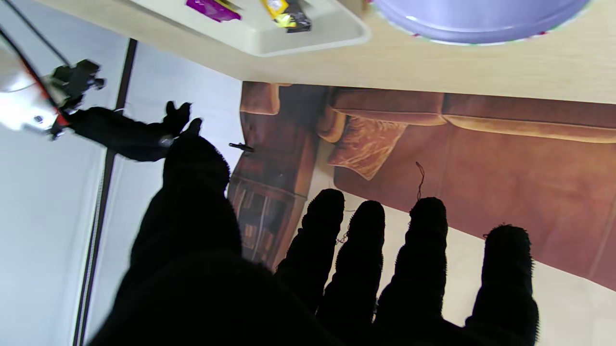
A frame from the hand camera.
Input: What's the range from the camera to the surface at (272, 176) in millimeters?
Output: roughly 962 mm
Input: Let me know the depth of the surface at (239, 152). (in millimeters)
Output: roughly 1024 mm
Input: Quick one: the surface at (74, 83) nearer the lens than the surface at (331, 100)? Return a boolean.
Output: true
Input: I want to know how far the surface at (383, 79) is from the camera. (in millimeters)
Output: roughly 599 mm
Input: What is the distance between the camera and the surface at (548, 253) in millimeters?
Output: roughly 558 mm
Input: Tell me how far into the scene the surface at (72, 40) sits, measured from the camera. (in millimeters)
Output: roughly 739 mm
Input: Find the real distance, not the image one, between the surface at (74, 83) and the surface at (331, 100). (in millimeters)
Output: roughly 730 mm
